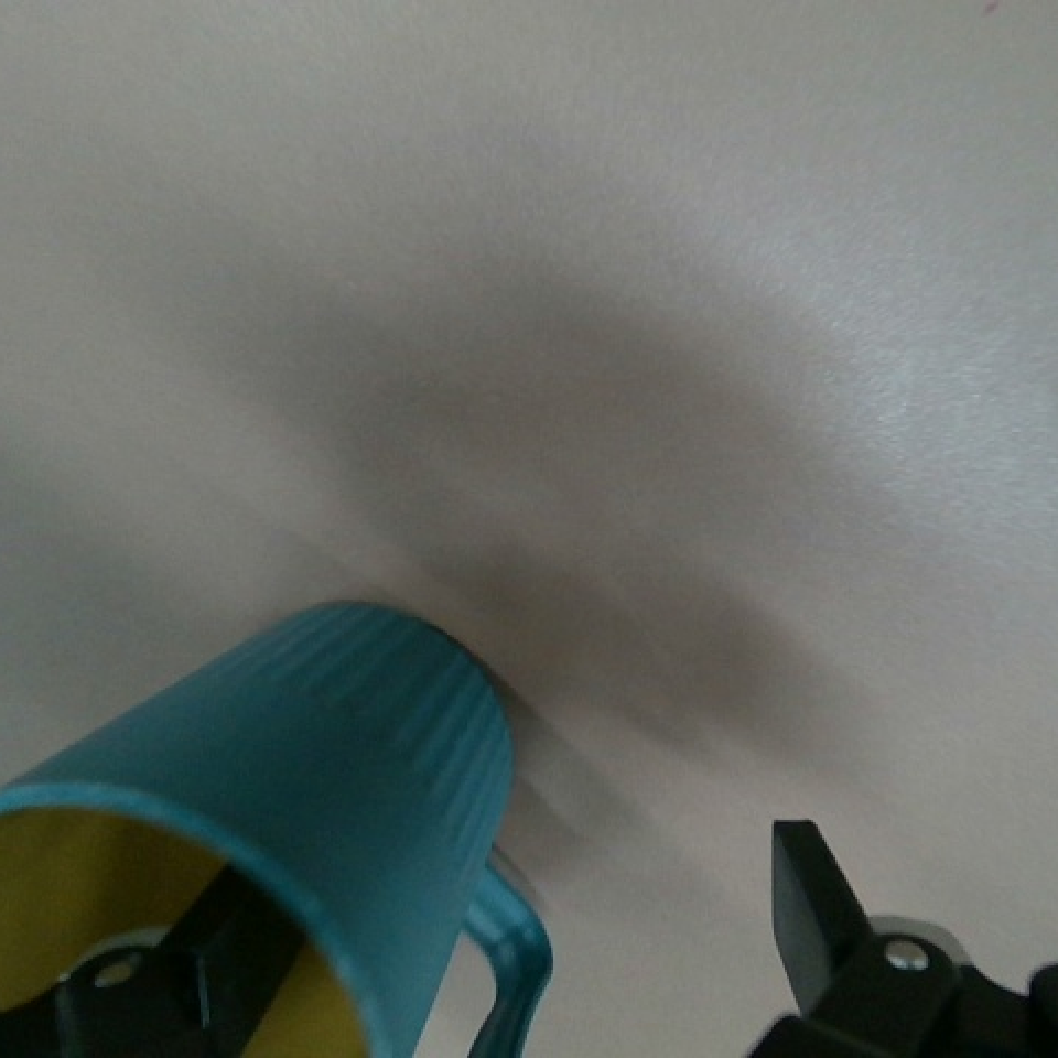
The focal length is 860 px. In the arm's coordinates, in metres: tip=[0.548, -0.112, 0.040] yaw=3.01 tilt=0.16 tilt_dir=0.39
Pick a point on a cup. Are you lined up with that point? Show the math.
Cup: pixel (325, 748)
Going straight down, the gripper lands at: (572, 746)
Gap right in the picture ≈ -0.032 m
Gap up in the picture ≈ 0.027 m
Picture right, in the arm's axes = (cos(yaw), sin(yaw)) = (cos(3.01), sin(3.01)) = (-0.991, 0.131)
Picture up, in the arm's axes = (-sin(yaw), cos(yaw)) = (-0.131, -0.991)
Move = gap right * picture right + gap up * picture up = -0.032 * (-0.991, 0.131) + 0.027 * (-0.131, -0.991) = (0.028, -0.031) m
New position = tip + move = (0.548, -0.112) + (0.028, -0.031) = (0.576, -0.143) m
Length of the move = sqrt(0.028^2 + (-0.031)^2) = 0.042 m
Lined up (within 0.02 m)? 0.042 >= 0.02, so no
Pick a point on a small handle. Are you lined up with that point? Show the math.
Small handle: pixel (516, 951)
Going straight down, the gripper lands at: (572, 746)
Gap right in the picture ≈ -0.014 m
Gap up in the picture ≈ -0.053 m
Picture right, in the arm's axes = (cos(yaw), sin(yaw)) = (cos(3.01), sin(3.01)) = (-0.991, 0.131)
Picture up, in the arm's axes = (-sin(yaw), cos(yaw)) = (-0.131, -0.991)
Move = gap right * picture right + gap up * picture up = -0.014 * (-0.991, 0.131) + (-0.053) * (-0.131, -0.991) = (0.021, 0.051) m
New position = tip + move = (0.548, -0.112) + (0.021, 0.051) = (0.569, -0.061) m
Length of the move = sqrt(0.021^2 + 0.051^2) = 0.055 m
Lined up (within 0.02 m)? 0.055 >= 0.02, so no
